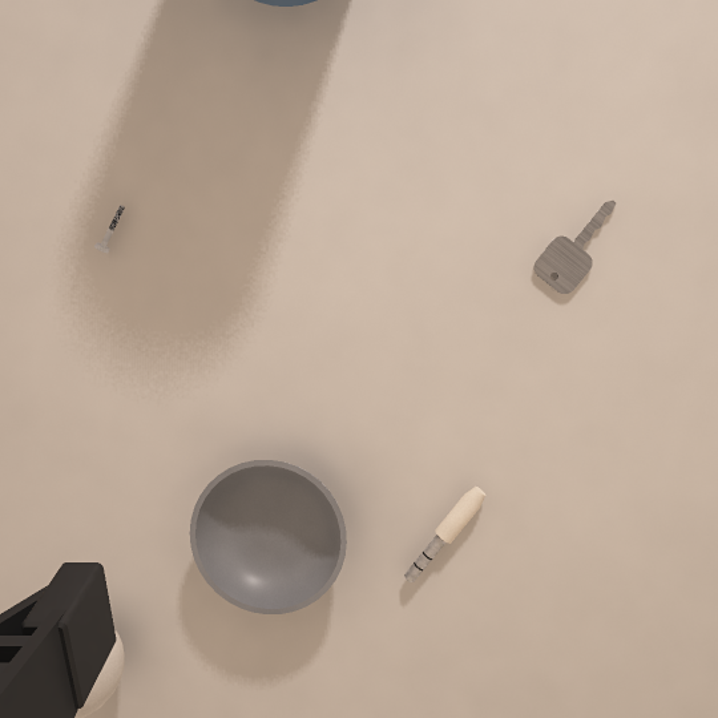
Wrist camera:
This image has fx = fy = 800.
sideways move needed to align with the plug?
Right: 0.9cm.

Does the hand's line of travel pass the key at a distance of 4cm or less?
No.

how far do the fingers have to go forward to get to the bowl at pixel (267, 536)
25.4cm.

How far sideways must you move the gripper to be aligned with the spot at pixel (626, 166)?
Right: 9.6cm.

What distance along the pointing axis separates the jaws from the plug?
24.4cm.

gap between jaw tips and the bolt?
34.5cm.

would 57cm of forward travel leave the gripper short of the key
No.

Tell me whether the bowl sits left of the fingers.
Yes.

